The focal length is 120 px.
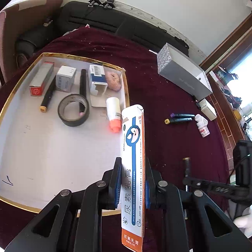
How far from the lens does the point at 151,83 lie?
0.390 metres

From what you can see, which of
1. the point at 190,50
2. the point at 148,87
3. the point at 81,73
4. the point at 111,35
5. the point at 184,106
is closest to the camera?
the point at 81,73

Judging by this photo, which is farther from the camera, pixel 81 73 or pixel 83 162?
pixel 81 73

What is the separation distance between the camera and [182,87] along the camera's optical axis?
490 mm

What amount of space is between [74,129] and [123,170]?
0.132 metres

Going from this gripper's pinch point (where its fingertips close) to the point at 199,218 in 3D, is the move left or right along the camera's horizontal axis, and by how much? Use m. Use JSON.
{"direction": "right", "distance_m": 0.034}

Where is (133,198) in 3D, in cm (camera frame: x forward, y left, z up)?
(8.4, -0.5, -5.9)

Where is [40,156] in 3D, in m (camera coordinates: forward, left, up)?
(0.146, 0.134, -0.045)

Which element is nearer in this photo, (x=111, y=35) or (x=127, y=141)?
(x=127, y=141)

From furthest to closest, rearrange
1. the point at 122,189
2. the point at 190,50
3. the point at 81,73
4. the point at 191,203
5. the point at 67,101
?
1. the point at 190,50
2. the point at 81,73
3. the point at 67,101
4. the point at 122,189
5. the point at 191,203

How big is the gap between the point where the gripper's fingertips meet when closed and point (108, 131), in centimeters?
10.5

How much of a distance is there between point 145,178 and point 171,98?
0.383m

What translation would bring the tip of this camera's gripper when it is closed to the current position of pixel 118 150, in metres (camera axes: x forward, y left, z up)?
(0.084, 0.018, -0.005)

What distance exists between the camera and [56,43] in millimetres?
284

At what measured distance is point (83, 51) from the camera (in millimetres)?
307

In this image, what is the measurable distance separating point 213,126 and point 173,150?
0.396 metres

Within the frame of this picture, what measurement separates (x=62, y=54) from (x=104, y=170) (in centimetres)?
27.8

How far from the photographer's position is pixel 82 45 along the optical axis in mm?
336

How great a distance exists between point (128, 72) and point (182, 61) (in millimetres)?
376

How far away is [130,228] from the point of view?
0.245ft

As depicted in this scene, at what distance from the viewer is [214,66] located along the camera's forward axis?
1.057 metres

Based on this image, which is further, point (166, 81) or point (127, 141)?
point (166, 81)

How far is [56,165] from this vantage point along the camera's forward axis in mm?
153

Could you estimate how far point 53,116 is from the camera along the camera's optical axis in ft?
0.611

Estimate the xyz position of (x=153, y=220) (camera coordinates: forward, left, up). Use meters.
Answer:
(0.167, -0.050, -0.178)

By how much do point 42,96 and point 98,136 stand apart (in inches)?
5.62

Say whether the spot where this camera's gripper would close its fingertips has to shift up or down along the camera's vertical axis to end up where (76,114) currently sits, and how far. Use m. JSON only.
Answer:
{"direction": "up", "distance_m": 0.062}
